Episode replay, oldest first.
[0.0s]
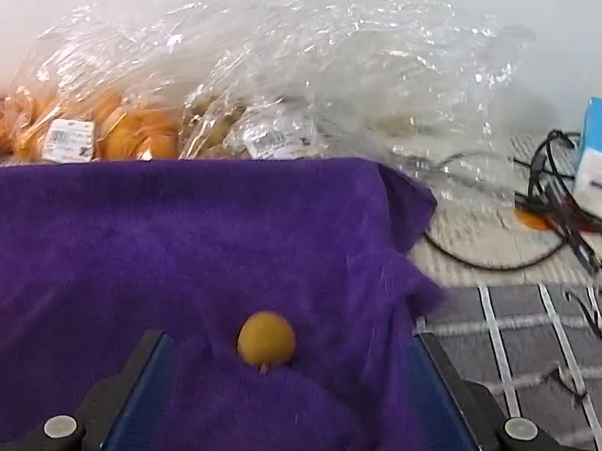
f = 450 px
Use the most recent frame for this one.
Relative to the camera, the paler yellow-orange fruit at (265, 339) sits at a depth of 20.6 centimetres.
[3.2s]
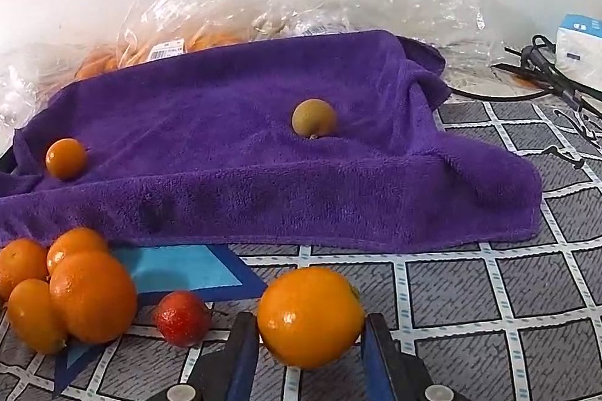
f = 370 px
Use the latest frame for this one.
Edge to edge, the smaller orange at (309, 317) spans 3.2 centimetres.
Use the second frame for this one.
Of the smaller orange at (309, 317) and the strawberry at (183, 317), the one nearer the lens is the smaller orange.
